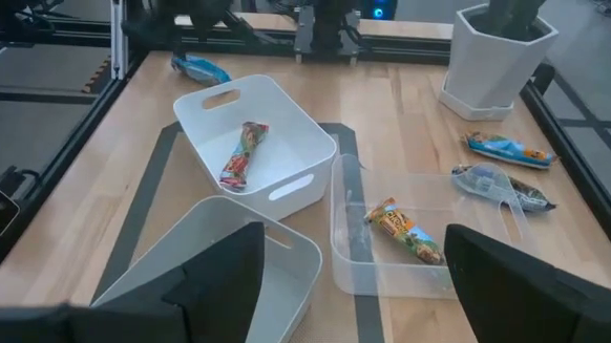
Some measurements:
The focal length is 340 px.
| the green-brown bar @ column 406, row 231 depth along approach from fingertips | 25.9 cm. |
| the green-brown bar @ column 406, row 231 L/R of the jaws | Right. |
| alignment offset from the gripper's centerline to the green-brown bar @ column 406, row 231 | Right by 8.6 cm, down by 13.3 cm. |
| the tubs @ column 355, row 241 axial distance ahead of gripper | 26.3 cm. |
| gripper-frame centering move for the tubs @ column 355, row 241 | Right by 2.7 cm, down by 15.0 cm. |
